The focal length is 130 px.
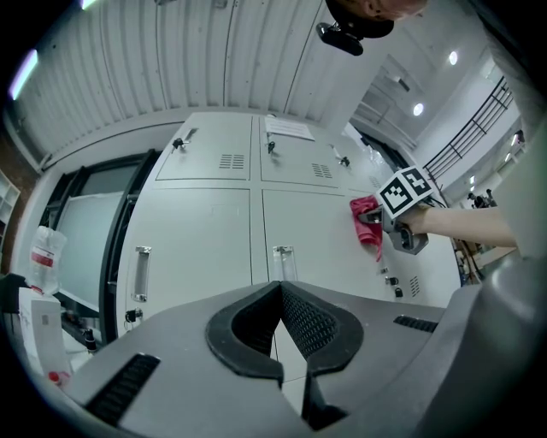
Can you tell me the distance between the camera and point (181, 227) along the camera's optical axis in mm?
232

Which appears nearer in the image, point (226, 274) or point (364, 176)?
point (226, 274)

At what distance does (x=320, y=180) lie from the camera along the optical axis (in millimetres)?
390

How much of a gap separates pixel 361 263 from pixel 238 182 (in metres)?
0.377

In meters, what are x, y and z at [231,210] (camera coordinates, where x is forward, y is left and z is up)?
(0.275, 0.100, 0.016)

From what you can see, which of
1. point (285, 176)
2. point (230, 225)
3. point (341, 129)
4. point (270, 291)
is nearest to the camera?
point (270, 291)

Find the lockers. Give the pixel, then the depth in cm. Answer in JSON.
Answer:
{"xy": [244, 239], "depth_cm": 25.4}

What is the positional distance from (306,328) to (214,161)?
40.6 cm

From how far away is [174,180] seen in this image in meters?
0.277

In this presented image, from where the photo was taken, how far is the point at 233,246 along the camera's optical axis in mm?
242

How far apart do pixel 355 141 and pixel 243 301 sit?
0.931 m

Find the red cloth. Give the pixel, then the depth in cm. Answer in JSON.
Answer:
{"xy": [365, 223], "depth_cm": 31.0}

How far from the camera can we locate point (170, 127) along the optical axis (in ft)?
3.605

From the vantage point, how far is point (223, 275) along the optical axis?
21.5 centimetres

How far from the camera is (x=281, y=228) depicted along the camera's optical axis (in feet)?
0.929

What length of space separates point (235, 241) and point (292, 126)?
22.79 inches

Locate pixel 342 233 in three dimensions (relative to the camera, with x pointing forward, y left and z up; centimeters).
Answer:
(31.4, -17.1, -4.1)

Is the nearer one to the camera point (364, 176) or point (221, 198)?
point (221, 198)

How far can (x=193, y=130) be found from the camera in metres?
0.386
